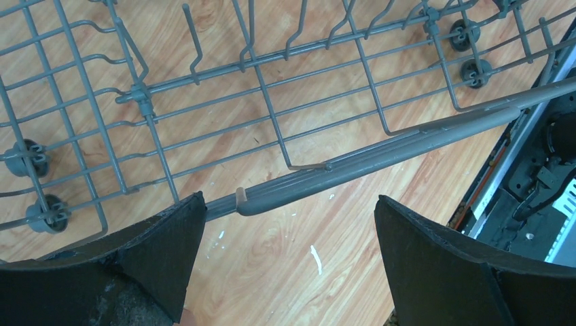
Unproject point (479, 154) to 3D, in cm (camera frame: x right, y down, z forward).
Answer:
(23.0, -1.4, 36.0)

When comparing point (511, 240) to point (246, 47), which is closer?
point (246, 47)

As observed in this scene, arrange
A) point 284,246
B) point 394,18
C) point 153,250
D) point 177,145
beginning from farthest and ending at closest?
1. point 394,18
2. point 284,246
3. point 177,145
4. point 153,250

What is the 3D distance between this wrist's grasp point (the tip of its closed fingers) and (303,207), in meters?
0.174

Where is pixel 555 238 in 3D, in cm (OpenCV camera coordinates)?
(33.4, 9.2, 37.0)

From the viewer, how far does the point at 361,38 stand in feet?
1.076

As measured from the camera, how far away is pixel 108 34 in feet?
0.957

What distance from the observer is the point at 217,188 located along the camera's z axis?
307 mm

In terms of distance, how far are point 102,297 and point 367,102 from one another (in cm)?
31.6

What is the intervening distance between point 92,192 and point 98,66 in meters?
0.126

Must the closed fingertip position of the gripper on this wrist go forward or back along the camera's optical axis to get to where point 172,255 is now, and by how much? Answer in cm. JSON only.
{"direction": "back", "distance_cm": 4.3}

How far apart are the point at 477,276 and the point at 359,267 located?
279 millimetres

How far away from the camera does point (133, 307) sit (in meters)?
0.081

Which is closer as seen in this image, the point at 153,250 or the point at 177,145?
the point at 153,250

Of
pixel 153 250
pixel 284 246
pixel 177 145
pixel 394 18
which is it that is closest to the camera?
pixel 153 250

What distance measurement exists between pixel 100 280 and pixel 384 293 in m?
0.330

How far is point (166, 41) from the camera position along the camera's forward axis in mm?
301

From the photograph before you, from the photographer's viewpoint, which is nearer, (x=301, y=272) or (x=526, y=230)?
(x=301, y=272)

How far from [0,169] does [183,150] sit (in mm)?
166

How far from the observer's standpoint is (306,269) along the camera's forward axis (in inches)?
12.63

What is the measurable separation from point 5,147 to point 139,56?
0.508 ft

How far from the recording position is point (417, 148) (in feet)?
0.534

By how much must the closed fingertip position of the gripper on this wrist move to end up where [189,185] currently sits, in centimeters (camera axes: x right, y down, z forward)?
(-10.5, 0.3, 15.3)

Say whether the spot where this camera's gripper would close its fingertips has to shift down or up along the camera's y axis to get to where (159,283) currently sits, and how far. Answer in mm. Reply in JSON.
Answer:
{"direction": "down", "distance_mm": 21}

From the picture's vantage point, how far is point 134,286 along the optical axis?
0.081 m

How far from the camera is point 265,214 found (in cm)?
31.5

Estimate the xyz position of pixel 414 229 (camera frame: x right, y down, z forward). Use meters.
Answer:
(0.042, 0.023, 0.103)
